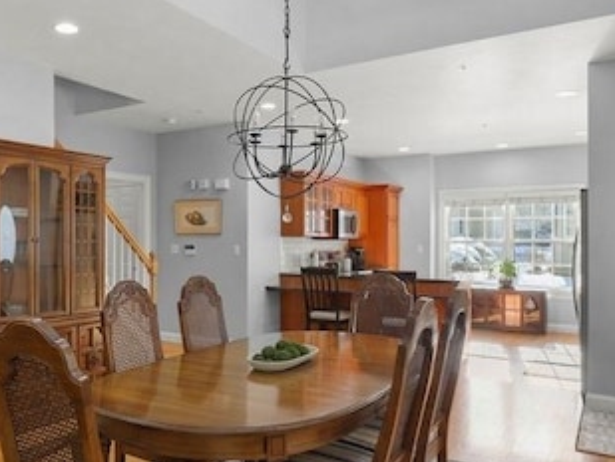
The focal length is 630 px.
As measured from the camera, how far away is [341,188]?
28.0 ft

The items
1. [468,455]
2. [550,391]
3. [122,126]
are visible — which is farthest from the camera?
[122,126]

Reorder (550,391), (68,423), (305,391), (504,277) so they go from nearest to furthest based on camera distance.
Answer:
(68,423) → (305,391) → (550,391) → (504,277)

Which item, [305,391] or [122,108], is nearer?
[305,391]

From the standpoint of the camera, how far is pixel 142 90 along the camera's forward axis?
519cm

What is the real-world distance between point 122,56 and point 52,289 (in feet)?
5.61

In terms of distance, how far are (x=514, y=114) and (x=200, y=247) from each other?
11.5 ft

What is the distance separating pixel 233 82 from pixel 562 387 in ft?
12.1

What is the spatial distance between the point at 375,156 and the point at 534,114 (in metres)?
3.24

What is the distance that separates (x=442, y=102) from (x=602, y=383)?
2.64 m

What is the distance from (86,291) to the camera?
14.6ft

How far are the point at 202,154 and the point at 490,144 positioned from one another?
4026 millimetres

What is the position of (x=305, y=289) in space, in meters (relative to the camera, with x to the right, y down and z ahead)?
(-0.05, 0.58, 6.35)

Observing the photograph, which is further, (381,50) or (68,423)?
(381,50)

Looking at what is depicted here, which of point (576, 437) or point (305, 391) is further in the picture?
point (576, 437)

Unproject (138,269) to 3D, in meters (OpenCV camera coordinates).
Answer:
(-1.78, 0.41, 6.43)

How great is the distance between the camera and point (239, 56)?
4388 mm

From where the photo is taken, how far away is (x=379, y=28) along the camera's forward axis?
14.8 ft

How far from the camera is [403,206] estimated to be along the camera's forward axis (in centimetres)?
993

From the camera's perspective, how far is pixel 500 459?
386 cm

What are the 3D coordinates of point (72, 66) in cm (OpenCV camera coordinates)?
(-174, -122, 444)

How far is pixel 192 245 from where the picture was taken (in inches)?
279

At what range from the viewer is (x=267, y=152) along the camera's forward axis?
7.01 meters
